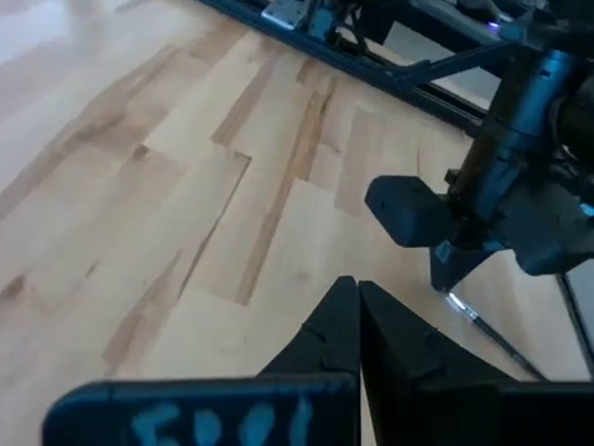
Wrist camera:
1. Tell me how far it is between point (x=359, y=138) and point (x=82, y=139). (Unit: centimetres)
Looks like 29.1 cm.
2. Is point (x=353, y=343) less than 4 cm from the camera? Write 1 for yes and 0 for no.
0
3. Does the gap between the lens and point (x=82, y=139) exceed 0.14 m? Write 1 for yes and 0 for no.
1
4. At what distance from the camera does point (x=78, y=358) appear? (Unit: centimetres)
The depth is 22.2 cm.
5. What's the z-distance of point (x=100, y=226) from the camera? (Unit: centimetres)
Close to 28.1 cm.
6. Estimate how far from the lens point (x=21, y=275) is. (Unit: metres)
The depth is 0.241 m.
